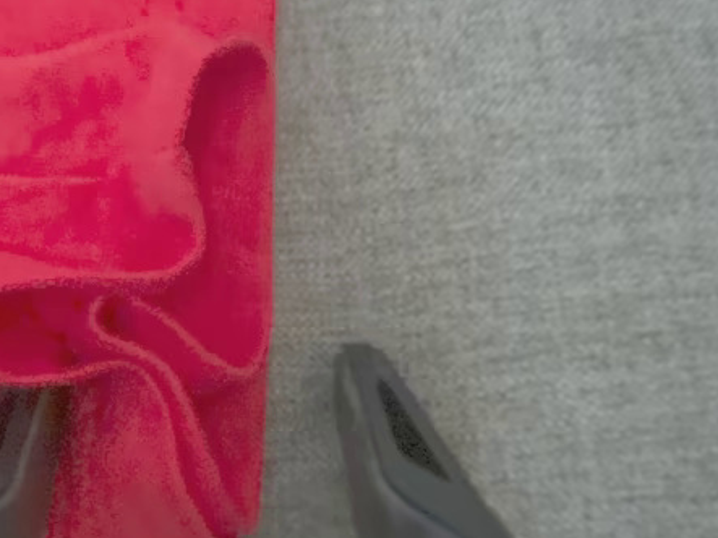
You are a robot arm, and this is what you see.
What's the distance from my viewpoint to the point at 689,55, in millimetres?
113 mm
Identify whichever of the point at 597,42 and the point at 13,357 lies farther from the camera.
the point at 597,42
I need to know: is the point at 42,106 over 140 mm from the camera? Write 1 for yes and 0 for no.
0
